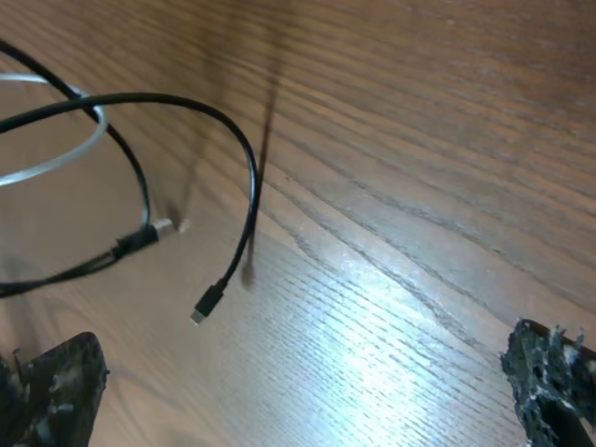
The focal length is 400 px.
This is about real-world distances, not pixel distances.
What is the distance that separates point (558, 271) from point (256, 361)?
0.190 metres

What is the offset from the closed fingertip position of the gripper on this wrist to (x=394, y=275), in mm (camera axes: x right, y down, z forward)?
(51, -7, 117)

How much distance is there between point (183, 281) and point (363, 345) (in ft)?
0.484

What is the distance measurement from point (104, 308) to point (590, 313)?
36.6 centimetres

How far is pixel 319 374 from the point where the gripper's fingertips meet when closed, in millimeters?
166

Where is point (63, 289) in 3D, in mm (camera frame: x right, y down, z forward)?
(-240, 68, 409)

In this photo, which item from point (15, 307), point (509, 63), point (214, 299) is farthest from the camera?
point (15, 307)

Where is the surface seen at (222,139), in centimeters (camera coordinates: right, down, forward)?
(-4.9, -5.4, 26.0)

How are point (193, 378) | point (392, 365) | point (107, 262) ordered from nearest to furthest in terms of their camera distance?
point (392, 365) → point (193, 378) → point (107, 262)

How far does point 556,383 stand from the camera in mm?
78

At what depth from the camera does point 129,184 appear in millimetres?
321

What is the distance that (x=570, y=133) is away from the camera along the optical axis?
0.161m

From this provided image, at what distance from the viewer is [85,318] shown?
1.296 feet

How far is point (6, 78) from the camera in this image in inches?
15.15

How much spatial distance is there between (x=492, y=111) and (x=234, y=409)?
0.259m

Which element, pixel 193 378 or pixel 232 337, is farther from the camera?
pixel 193 378

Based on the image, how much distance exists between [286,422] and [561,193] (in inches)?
8.48

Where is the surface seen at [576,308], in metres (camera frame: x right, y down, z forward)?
(0.118, 0.036, 0.170)

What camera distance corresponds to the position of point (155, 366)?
0.344m

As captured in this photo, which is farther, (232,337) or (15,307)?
(15,307)

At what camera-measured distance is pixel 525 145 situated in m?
0.170

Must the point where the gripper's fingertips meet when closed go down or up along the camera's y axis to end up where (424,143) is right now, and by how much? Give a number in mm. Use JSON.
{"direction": "up", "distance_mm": 73}

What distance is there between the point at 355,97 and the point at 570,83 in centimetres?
9.3

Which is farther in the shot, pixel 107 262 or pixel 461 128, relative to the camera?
pixel 107 262

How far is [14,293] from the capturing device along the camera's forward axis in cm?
47.7

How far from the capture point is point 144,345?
34.8cm

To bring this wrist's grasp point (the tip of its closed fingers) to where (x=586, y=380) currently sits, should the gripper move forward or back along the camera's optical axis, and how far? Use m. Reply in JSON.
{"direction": "back", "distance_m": 0.025}
